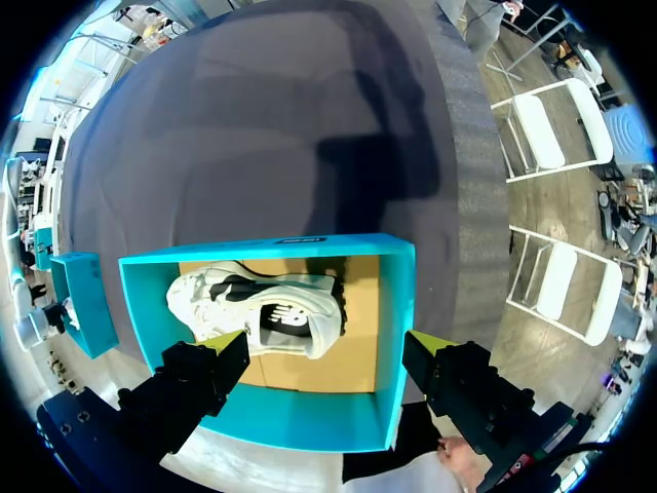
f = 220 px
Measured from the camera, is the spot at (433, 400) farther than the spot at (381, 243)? No.
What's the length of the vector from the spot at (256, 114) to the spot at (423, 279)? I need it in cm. 38 centimetres.
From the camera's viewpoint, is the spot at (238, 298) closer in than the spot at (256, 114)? Yes.
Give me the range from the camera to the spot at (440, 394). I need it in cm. 6 centimetres.
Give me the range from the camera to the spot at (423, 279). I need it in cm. 31 centimetres.
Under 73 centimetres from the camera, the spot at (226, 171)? Yes.
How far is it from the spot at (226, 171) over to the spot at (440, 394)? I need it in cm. 38 centimetres.
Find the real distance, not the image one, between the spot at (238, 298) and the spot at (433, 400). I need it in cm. 23 centimetres.
